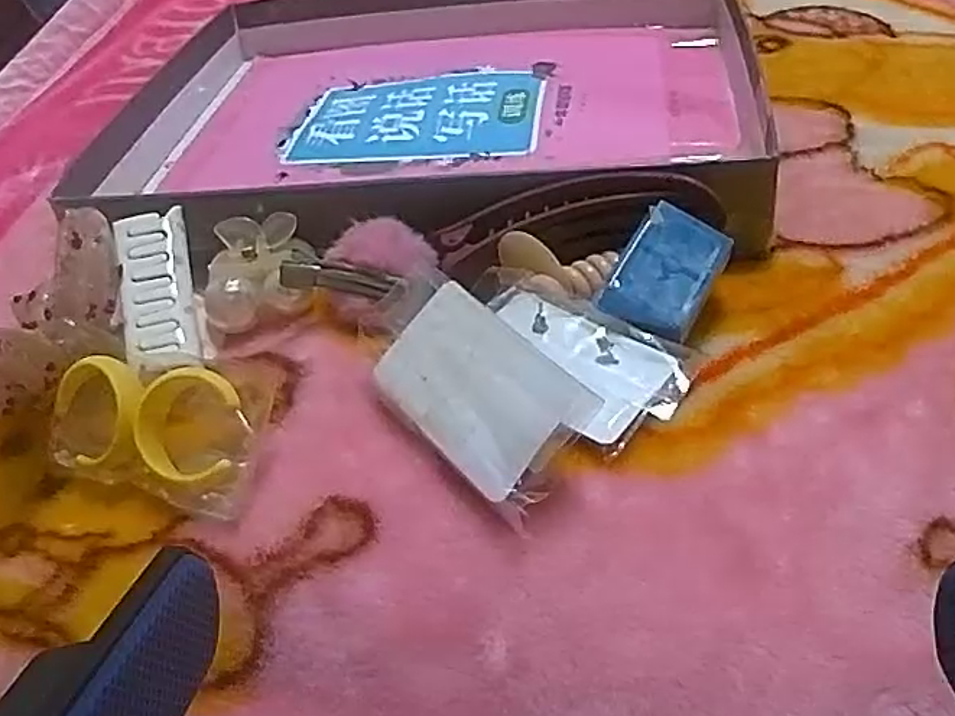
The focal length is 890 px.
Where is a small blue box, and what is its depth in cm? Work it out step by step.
Position in the image: (675, 256)
Edge pixels: (625, 250), (707, 295)
Size in pixels = sqrt((707 - 625)^2 + (295 - 250)^2) = 94 px
True size ≈ 3.0 cm
Depth = focal length * true size / size in pixels = 890 * 3.0 / 94 = 28.4 cm
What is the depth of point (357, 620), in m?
0.22
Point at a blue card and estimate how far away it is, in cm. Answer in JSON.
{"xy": [483, 111], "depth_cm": 41.9}
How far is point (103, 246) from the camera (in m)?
0.28
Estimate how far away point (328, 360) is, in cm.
29.4
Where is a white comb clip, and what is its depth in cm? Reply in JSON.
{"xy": [162, 313], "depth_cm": 28.1}
